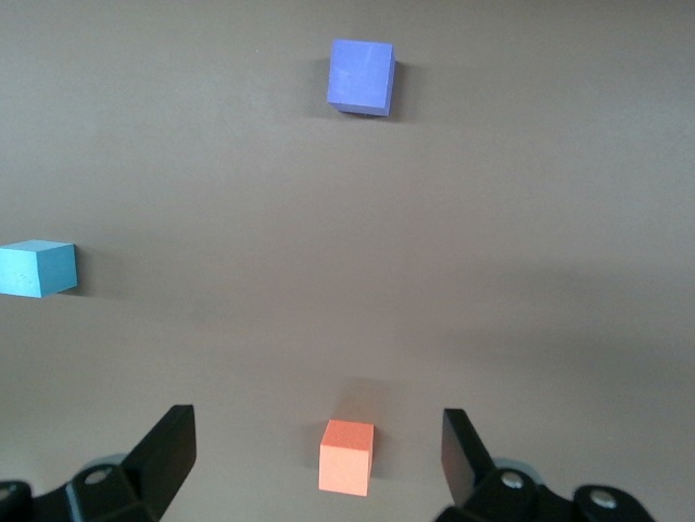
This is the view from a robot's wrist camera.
gripper aperture needed for the orange block at x=348, y=457?
[a] 6cm
[b] 14cm
Answer:
[a] 6cm
How far does the camera sit from the purple block at x=361, y=76?
[a] 42cm
[b] 27cm
Answer:
[a] 42cm
How far into the scene is the orange block at x=348, y=457, counting from the camera?
[a] 50cm
[b] 109cm
Answer:
[a] 50cm
